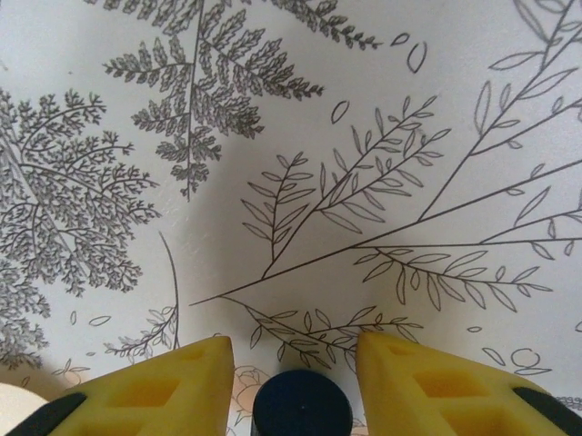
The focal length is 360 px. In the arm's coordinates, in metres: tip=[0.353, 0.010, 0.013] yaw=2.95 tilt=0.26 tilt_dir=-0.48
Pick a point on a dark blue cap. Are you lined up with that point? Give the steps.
Dark blue cap: pixel (302, 403)
Going straight down, the gripper lands at: (300, 346)
Error right in the image ≈ 0.003 m
Error up in the image ≈ -0.007 m
Image right, in the arm's axes = (cos(yaw), sin(yaw)) = (cos(2.95), sin(2.95)) = (-0.982, 0.190)
Image up, in the arm's axes = (-sin(yaw), cos(yaw)) = (-0.190, -0.982)
Move = error right × image right + error up × image up = 0.003 × (-0.982, 0.190) + (-0.007) × (-0.190, -0.982) = (-0.002, 0.007) m
New position = tip + move = (0.353, 0.010) + (-0.002, 0.007) = (0.351, 0.017) m
Length of the move = √((-0.002)² + 0.007²) = 0.007 m
Lined up (within 0.02 m)? 0.007 < 0.02, so yes
